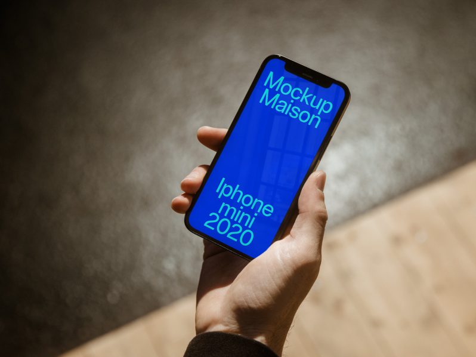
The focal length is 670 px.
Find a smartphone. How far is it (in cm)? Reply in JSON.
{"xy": [266, 157], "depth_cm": 43.8}
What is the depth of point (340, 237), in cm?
60.1
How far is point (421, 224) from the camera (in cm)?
60.5
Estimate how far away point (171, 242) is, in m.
0.614
